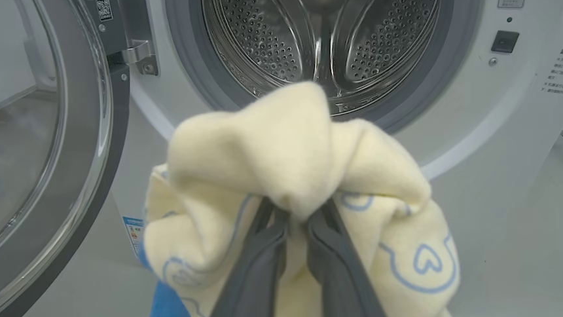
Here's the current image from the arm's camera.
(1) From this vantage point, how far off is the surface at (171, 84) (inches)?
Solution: 15.8 in.
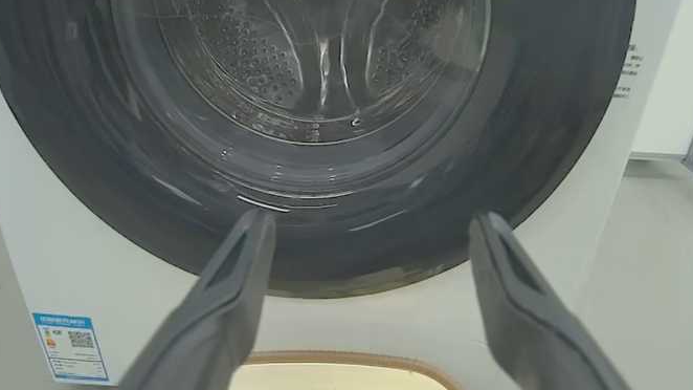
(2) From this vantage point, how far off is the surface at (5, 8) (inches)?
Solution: 14.7 in.
